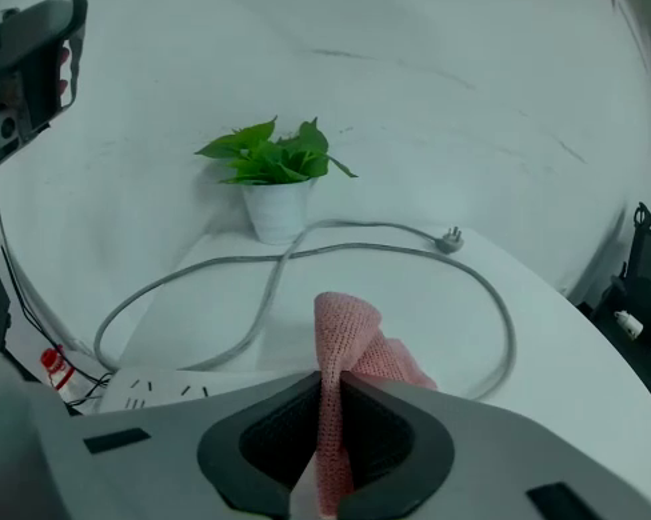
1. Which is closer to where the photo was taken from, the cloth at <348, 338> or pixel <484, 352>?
Closer: the cloth at <348, 338>
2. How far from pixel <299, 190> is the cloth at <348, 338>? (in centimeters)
Around 23.7 cm.
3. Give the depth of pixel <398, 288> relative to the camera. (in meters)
Close to 0.237 m.
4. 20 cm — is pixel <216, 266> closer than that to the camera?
Nope
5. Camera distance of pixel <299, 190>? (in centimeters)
The depth is 28.0 cm.
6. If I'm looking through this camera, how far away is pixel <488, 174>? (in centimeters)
Its depth is about 38.6 cm.
